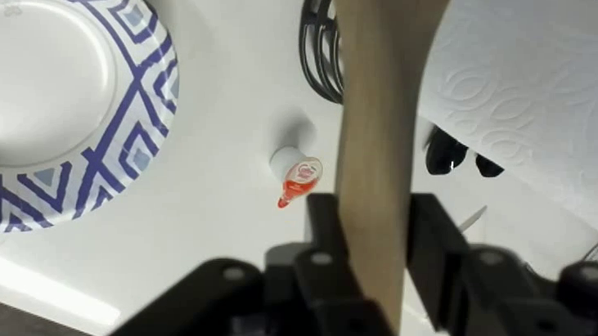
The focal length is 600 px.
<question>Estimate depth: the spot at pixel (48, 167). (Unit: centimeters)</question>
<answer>It's roughly 34.0 cm from the lens.</answer>
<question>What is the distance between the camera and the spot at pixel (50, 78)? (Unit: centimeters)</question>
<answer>The camera is 31.8 cm from the spot at pixel (50, 78).</answer>
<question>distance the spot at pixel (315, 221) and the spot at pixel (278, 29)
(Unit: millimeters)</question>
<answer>Straight line: 273 mm.</answer>
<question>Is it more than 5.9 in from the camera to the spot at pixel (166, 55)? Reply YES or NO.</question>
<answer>YES</answer>
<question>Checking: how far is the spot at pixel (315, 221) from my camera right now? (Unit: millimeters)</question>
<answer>The spot at pixel (315, 221) sits about 150 mm away.</answer>
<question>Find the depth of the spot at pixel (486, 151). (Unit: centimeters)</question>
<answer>Somewhere near 34.9 cm.</answer>
